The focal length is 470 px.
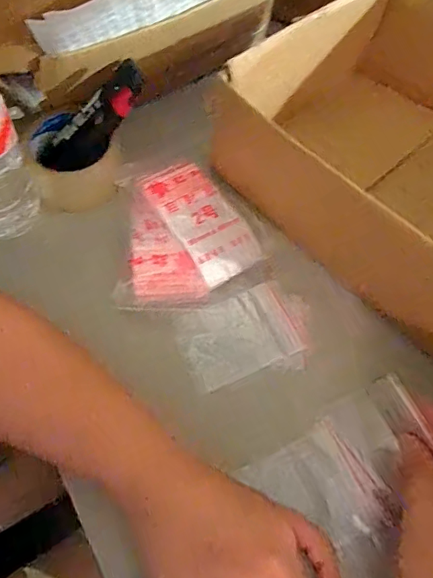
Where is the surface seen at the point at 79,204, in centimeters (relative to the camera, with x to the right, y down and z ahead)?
(-13.2, -8.3, 43.7)

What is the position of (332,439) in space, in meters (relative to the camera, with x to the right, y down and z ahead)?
(0.077, 0.097, 0.378)

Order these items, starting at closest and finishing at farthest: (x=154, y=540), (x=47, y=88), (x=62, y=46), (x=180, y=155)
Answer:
(x=154, y=540)
(x=62, y=46)
(x=47, y=88)
(x=180, y=155)

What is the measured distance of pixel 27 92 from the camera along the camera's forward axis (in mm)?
386

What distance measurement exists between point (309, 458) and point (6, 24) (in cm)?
39.0

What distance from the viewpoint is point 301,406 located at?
0.389 meters

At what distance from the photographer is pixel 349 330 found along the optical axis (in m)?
0.419

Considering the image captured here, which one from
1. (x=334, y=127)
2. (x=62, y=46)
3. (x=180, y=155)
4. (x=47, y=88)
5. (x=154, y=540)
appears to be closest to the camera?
(x=154, y=540)

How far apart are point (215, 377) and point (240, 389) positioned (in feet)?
0.067

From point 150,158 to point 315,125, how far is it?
20.0cm

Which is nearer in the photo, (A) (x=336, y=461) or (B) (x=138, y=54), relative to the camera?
(A) (x=336, y=461)

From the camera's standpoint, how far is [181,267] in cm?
40.3

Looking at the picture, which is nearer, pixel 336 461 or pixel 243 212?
pixel 336 461

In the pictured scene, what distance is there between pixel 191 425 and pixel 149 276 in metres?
0.114

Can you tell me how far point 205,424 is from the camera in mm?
376

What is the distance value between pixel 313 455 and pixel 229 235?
171 mm

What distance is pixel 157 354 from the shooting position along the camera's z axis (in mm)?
389

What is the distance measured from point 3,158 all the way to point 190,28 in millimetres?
227

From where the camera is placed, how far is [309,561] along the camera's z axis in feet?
1.106

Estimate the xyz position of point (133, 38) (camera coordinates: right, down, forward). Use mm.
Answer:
(-75, -229, 387)

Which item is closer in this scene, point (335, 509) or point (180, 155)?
point (335, 509)

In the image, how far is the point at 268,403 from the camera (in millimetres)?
389

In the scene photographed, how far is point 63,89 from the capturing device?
0.400 metres
